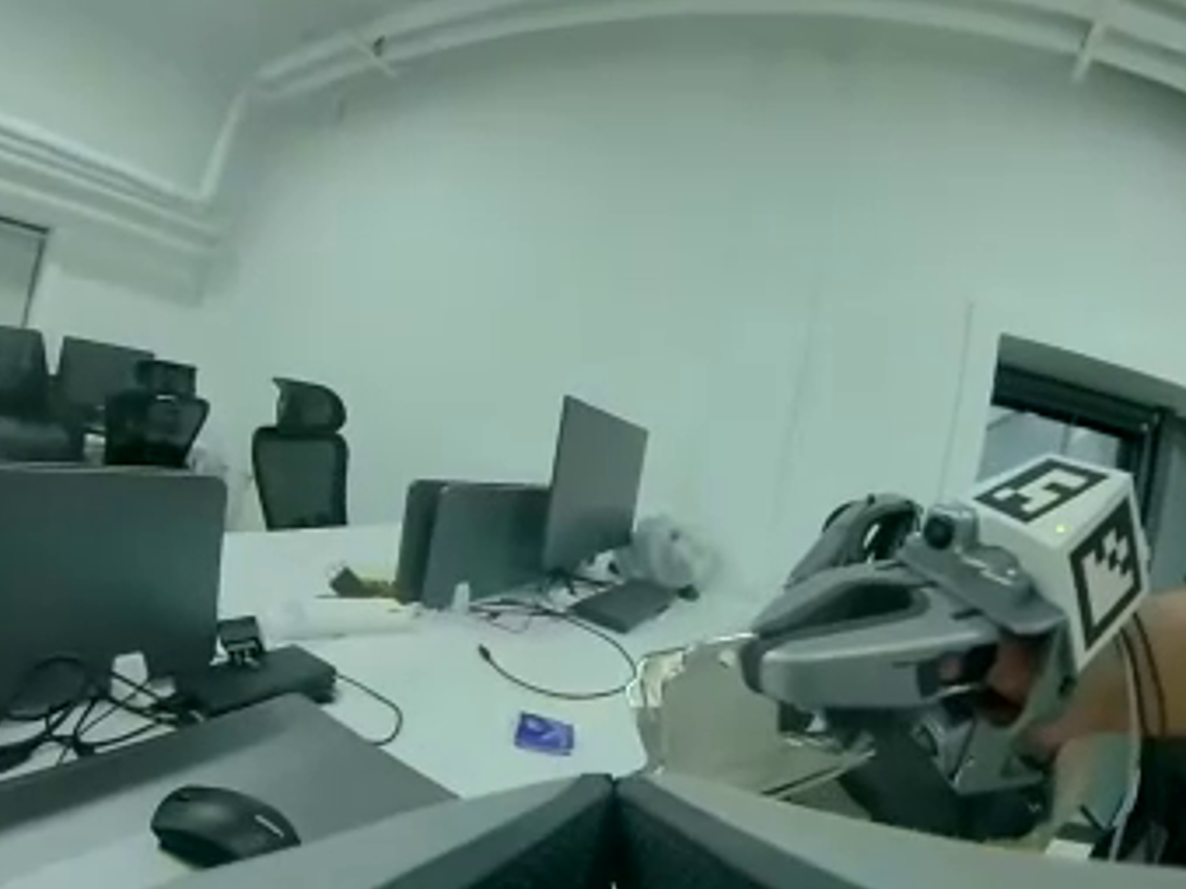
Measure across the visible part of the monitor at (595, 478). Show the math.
Physical span ≈ 35.8 cm
Edges: (582, 560), (606, 415)
Span in the image = √((606 - 582)² + (560 - 415)²) = 147 px
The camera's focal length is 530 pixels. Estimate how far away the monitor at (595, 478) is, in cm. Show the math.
Depth = focal length × physical span / span in the image = 530 × 35.8 / 147 = 129.1 cm
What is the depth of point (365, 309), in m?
2.328
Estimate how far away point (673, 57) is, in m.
1.781
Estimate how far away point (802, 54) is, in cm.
160.5
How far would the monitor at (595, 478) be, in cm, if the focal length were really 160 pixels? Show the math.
Depth = focal length × physical span / span in the image = 160 × 35.8 / 147 = 39.0 cm
